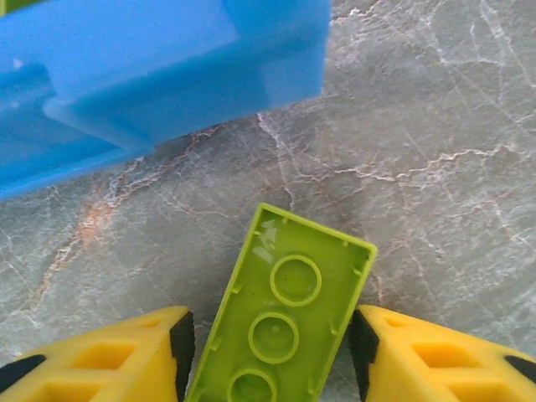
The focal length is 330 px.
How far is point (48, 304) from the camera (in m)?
0.105
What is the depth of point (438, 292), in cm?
9.1
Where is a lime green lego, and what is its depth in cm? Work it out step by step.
Location: (300, 272)
Endpoints: (222, 300), (338, 345)
Size in pixels = √((338 - 222)² + (345 - 300)²) = 124 px
True size ≈ 3.2 cm
Distance from the camera = focal length · true size / size in pixels = 330 · 3.2 / 124 = 8.5 cm
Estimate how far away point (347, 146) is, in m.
0.095
